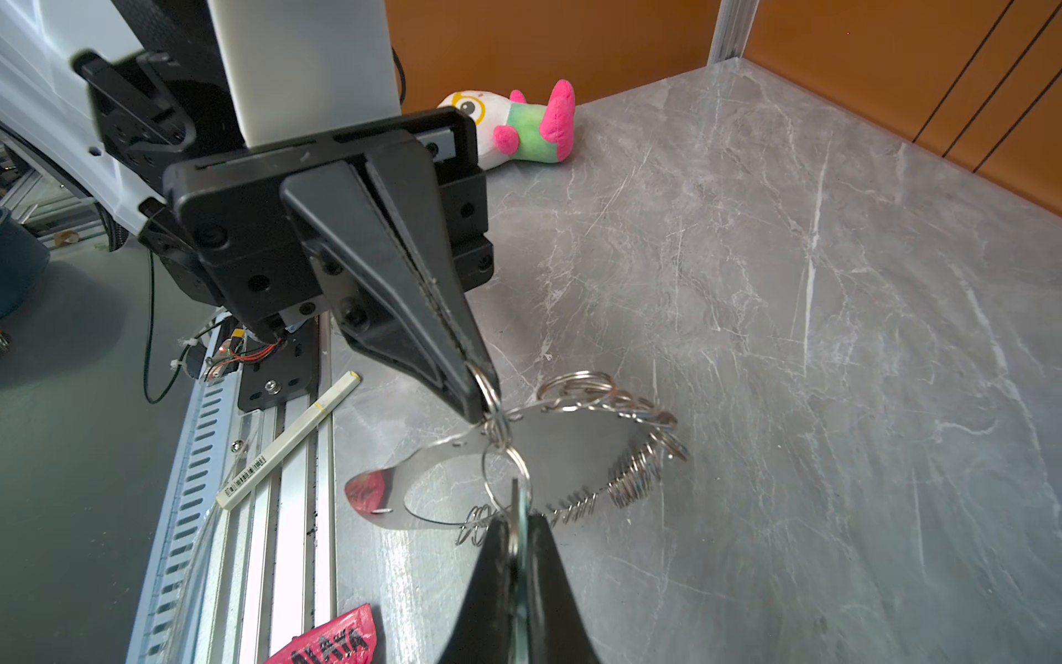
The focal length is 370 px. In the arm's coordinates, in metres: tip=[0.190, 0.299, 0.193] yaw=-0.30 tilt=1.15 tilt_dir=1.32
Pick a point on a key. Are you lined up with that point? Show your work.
Key: pixel (520, 513)
Where the gripper would land if lowered vertically: (521, 536)
Offset right in the image ≈ 0.002 m
Offset up in the image ≈ 0.001 m
Image right, in the arm's axes = (cos(yaw), sin(yaw)) = (cos(-0.30), sin(-0.30)) = (0.955, -0.296)
Image up, in the arm's axes = (-sin(yaw), cos(yaw)) = (0.296, 0.955)
Move = offset right * image right + offset up * image up = 0.002 * (0.955, -0.296) + 0.001 * (0.296, 0.955) = (0.002, 0.000) m
New position = tip + move = (0.190, 0.299) + (0.002, 0.000) = (0.192, 0.299) m
Distance to move = sqrt(0.002^2 + 0.000^2) = 0.002 m
Lined up (within 0.02 m)? 0.002 < 0.02, so yes
